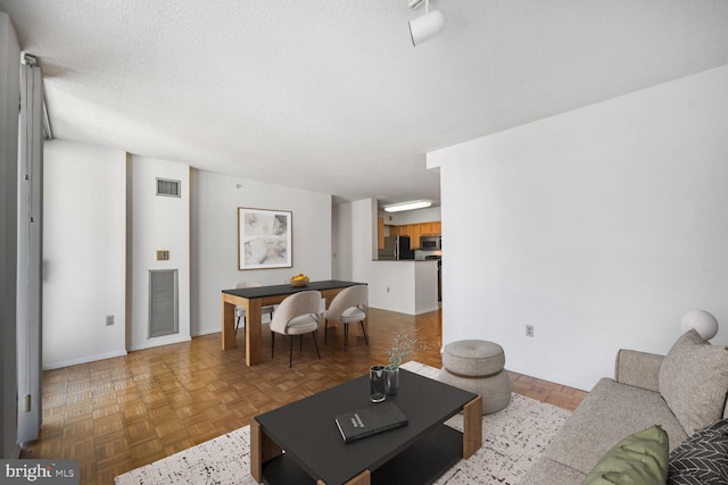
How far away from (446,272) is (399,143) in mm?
1564

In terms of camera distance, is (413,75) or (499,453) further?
(413,75)

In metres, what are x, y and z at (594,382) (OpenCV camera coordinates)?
(1.91, 1.16, 2.60)

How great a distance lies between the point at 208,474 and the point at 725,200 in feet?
11.8

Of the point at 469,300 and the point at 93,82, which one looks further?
the point at 469,300

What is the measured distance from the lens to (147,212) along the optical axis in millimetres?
3984

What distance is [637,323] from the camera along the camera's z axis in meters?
2.42

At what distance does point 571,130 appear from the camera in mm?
2748

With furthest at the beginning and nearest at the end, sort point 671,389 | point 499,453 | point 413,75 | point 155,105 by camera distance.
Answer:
point 155,105 → point 413,75 → point 499,453 → point 671,389

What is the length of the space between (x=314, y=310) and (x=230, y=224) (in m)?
2.35

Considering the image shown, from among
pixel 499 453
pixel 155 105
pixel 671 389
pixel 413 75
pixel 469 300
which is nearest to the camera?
pixel 671 389

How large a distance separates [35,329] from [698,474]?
3.07 metres

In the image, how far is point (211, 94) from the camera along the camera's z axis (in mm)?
2414

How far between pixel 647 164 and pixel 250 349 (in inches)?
152

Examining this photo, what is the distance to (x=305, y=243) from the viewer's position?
5.89 m

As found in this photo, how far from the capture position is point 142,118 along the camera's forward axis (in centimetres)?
283

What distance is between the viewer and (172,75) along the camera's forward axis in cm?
215

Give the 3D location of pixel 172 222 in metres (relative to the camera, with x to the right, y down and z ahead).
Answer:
(-2.54, -0.27, 4.17)

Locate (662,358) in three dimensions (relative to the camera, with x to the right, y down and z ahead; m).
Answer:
(1.69, 0.66, 1.78)

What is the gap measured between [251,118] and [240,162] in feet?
4.96

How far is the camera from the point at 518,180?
121 inches

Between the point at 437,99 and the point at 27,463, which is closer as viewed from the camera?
the point at 27,463

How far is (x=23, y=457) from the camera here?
183 centimetres
